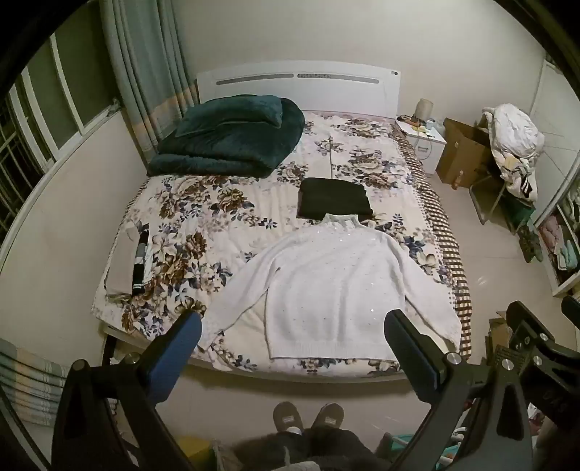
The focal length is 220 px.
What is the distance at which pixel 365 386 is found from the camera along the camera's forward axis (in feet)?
2.863

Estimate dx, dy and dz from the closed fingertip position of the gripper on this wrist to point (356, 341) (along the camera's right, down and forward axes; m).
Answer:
(0.209, 0.277, 0.502)

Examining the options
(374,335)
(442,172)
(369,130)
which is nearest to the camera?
(374,335)

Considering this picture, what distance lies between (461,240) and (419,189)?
0.812 m

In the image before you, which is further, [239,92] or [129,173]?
[239,92]

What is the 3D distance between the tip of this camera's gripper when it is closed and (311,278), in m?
0.628

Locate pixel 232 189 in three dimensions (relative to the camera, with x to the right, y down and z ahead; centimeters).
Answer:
(-28.7, -27.0, 103.6)

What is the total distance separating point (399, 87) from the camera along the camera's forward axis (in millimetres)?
1371

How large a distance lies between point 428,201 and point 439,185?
112.6 cm

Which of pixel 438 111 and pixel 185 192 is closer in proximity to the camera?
pixel 185 192

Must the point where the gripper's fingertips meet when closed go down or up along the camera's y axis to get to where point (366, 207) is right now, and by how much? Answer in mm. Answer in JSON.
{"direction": "up", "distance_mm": 193}

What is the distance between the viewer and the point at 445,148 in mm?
1607

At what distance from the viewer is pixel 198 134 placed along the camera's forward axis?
3.609 feet

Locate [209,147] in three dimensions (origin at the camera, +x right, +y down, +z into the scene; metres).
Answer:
(-0.448, -0.532, 1.068)

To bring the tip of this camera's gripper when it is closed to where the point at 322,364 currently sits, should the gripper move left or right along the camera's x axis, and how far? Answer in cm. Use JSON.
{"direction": "right", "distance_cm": 9.9}

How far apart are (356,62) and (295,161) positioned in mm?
1165

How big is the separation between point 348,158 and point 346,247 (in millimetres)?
633

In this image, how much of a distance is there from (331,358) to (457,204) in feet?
6.109

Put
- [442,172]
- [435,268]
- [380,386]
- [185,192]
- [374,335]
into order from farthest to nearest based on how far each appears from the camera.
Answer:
1. [442,172]
2. [185,192]
3. [380,386]
4. [435,268]
5. [374,335]

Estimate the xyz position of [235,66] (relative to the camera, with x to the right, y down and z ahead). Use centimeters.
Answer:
(-47.7, -153.2, 139.6)

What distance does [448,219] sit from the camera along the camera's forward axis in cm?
149.1

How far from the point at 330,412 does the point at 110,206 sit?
66.02 inches

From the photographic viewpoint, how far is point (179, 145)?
3.572ft

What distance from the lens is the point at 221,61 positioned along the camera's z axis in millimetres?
1346

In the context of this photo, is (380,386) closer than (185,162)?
Yes

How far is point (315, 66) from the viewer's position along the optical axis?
136.7cm

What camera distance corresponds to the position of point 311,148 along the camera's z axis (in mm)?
1245
